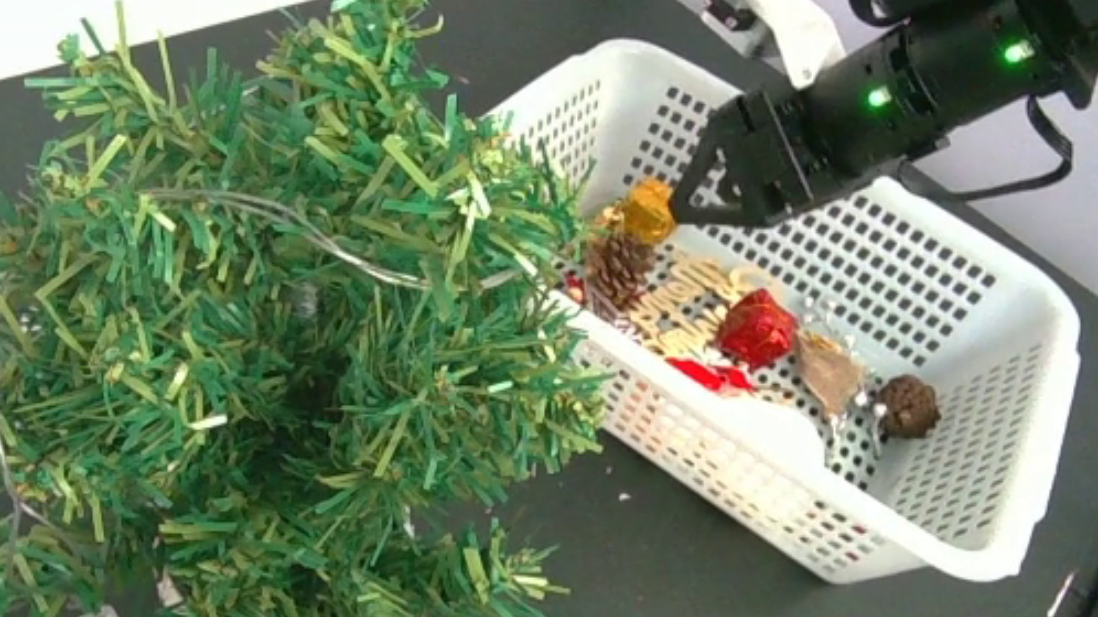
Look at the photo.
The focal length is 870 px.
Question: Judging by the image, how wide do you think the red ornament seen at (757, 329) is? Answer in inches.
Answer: Approx. 1.8 inches.

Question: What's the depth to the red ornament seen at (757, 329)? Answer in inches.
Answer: Approx. 21.7 inches.

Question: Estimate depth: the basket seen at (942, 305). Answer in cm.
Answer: Approx. 56.7 centimeters.

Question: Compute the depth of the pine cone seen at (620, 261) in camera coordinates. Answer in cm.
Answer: Approx. 55.8 centimeters.

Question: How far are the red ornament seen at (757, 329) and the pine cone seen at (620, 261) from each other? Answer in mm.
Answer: Approx. 97 millimeters.

